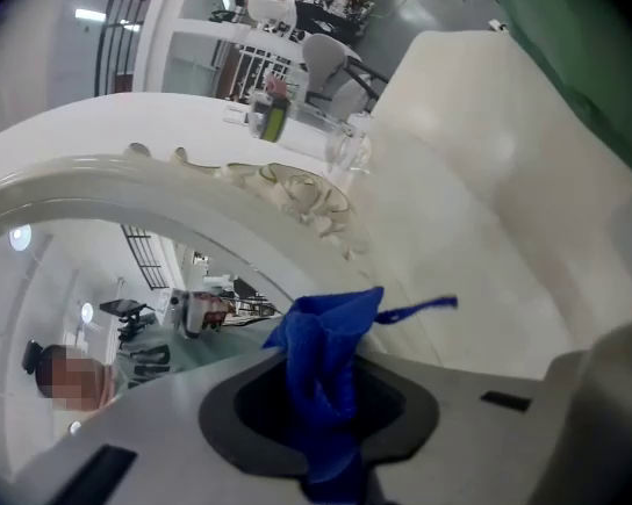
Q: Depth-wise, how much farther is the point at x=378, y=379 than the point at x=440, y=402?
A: approximately 21 mm
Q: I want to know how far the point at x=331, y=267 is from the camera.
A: approximately 134 mm
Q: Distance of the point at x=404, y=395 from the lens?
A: approximately 50 mm
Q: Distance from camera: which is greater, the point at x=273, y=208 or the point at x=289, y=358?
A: the point at x=273, y=208
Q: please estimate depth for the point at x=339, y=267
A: approximately 141 mm
